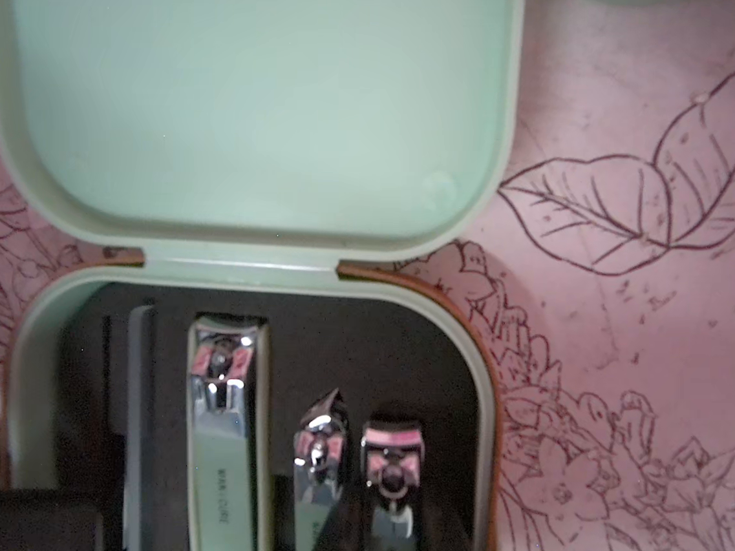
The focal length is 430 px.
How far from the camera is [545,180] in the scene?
0.322ft

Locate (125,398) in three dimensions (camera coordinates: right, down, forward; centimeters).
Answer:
(-5.6, 2.7, 10.6)

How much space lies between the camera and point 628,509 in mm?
102

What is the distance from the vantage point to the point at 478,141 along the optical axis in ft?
0.27

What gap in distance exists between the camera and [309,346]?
0.321 ft

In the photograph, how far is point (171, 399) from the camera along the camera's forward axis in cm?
10.3

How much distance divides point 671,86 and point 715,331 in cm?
5.3

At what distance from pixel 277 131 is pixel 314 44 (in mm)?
17

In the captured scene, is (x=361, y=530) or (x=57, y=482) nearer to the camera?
(x=361, y=530)

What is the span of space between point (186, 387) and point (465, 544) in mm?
66

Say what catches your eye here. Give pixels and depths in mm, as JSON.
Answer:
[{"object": "small clipper", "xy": [389, 453], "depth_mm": 93}, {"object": "mint case", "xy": [251, 83], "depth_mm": 89}]

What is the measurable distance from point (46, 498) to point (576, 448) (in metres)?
0.12

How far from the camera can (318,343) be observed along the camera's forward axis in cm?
9.8

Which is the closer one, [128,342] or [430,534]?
[430,534]

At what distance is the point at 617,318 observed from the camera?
0.10 m

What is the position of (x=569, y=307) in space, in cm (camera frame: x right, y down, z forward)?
(4.7, 0.7, 10.0)

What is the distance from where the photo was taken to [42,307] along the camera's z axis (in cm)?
9.9

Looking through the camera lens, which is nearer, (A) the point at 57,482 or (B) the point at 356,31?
(B) the point at 356,31
